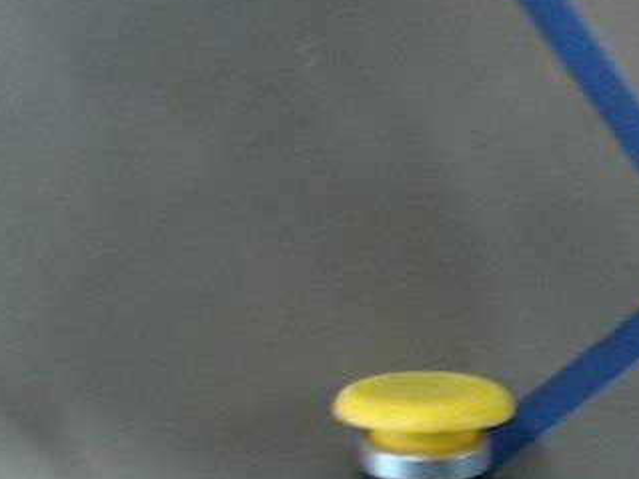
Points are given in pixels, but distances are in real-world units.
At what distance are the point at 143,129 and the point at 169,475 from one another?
0.273 feet

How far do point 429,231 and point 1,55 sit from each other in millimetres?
109

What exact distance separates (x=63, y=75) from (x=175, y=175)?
35 millimetres

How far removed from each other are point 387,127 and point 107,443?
0.102 meters

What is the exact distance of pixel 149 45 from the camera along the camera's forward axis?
219 millimetres

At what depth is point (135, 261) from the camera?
21.9 cm

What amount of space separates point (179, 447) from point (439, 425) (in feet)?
0.217

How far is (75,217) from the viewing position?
218 millimetres

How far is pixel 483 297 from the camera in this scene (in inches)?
8.96

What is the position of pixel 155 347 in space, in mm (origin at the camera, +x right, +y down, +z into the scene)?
(-39, 26, 220)

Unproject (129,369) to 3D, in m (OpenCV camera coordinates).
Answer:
(-0.046, 0.031, 0.219)

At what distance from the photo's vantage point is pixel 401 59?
0.226m

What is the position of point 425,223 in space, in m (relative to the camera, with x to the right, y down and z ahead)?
(0.026, -0.004, 0.226)

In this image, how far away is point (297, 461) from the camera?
0.223 m

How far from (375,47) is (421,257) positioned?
5.1 cm

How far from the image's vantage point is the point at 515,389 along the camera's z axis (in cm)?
22.9

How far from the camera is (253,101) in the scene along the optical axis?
0.222 meters

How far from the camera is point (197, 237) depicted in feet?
0.723
